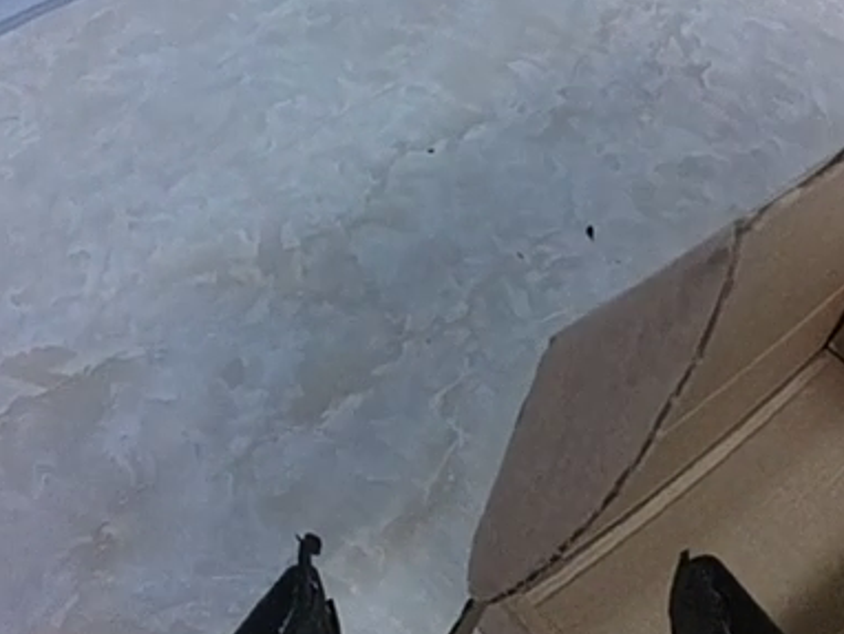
In the gripper's forward direction, the gap from the tips to the box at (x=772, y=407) measures 15 cm.
The left-right offset of the box with respect to the end effector is 10 cm right.
